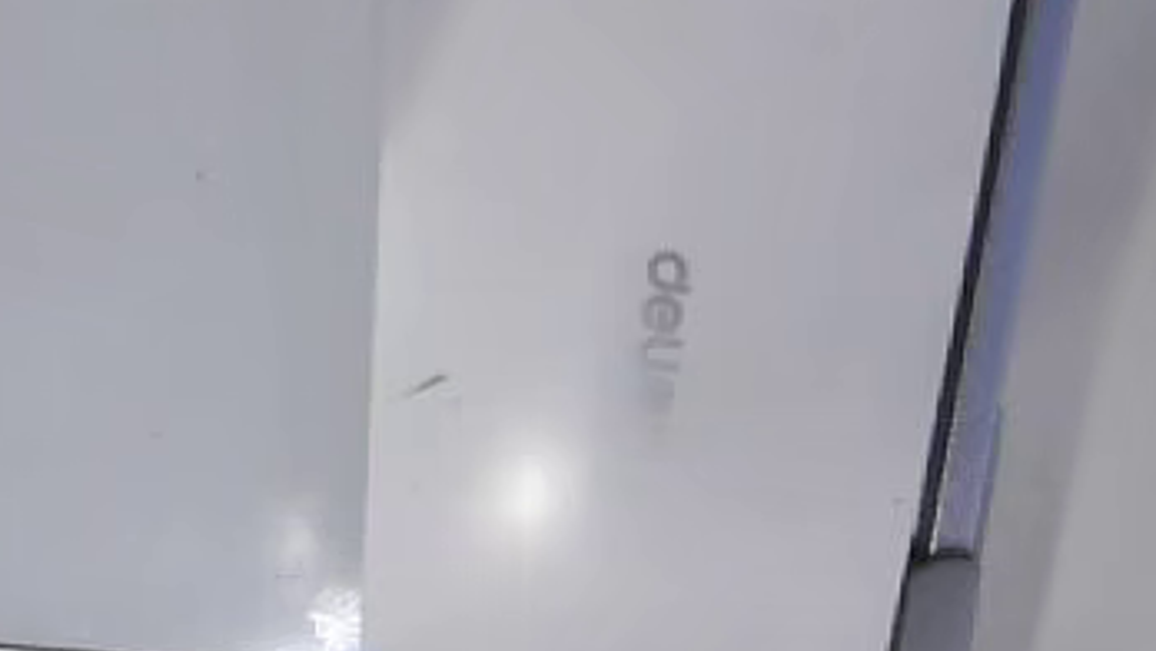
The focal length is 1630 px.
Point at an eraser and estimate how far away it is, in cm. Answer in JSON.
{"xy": [692, 240], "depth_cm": 17.5}
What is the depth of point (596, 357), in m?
0.181
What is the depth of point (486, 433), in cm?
18.6
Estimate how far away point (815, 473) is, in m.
0.186
